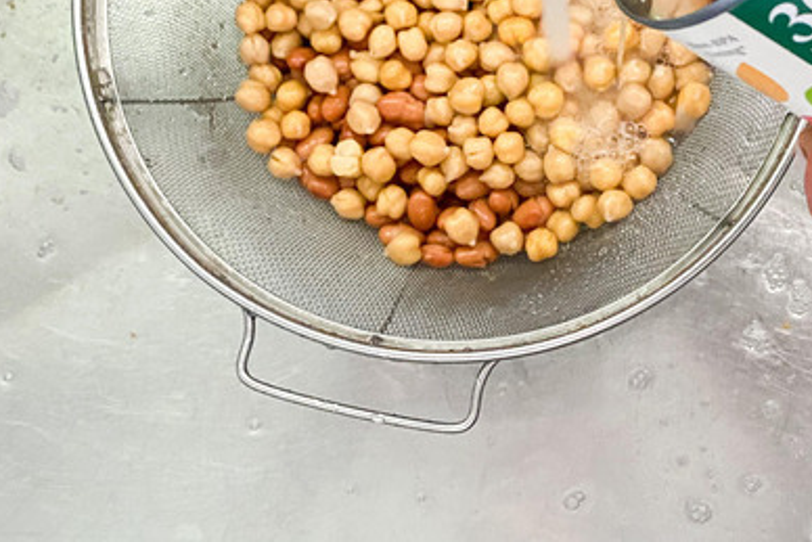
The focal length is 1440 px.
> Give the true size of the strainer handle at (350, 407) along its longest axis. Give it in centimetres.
about 8 cm
